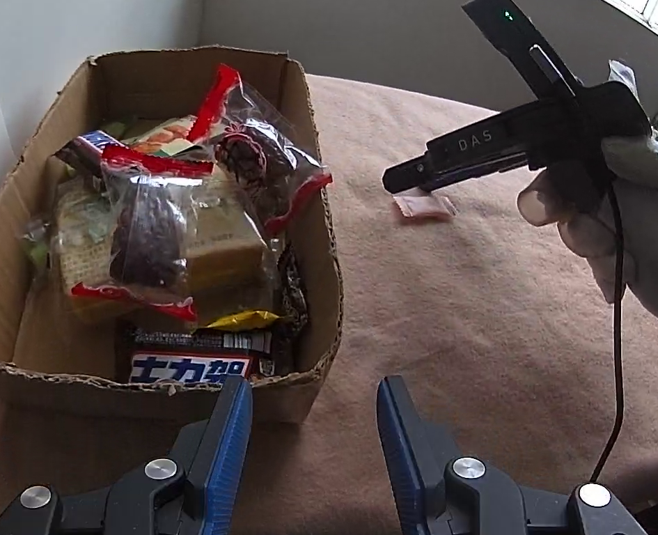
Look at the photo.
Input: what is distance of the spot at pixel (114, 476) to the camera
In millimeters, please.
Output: 160
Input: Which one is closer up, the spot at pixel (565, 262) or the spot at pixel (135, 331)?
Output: spot at pixel (135, 331)
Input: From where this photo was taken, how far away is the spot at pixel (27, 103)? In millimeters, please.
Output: 244
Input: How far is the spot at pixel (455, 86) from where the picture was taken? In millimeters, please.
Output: 835
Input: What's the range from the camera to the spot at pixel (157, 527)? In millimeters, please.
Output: 62
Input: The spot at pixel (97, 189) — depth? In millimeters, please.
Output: 208
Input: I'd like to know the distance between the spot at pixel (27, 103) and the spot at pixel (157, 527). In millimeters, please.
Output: 314
